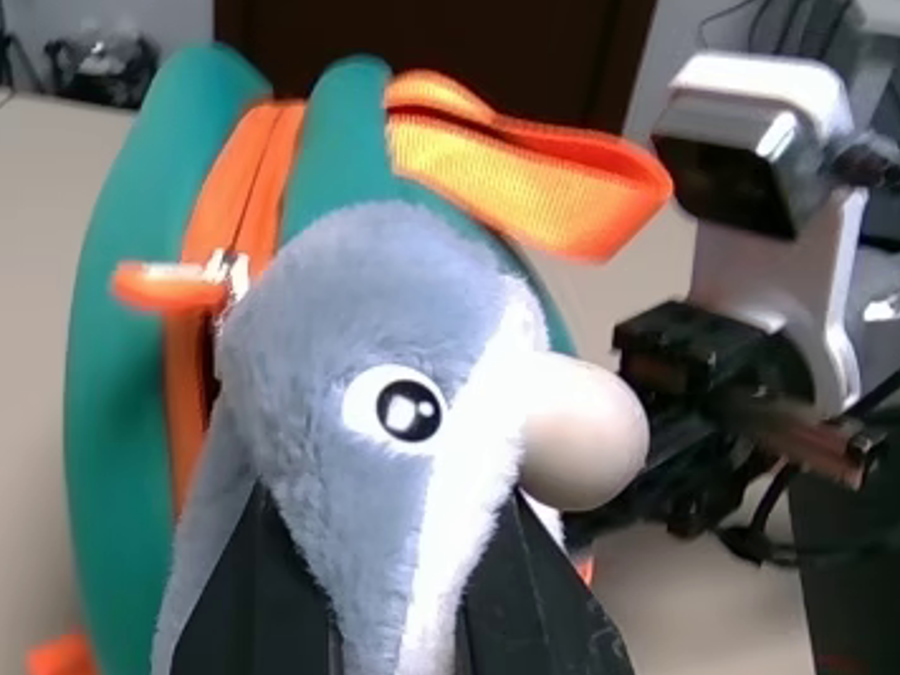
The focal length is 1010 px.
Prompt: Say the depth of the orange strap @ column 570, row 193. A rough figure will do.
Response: Around 236 mm.

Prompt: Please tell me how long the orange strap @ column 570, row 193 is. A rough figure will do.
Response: Somewhere around 66 mm.

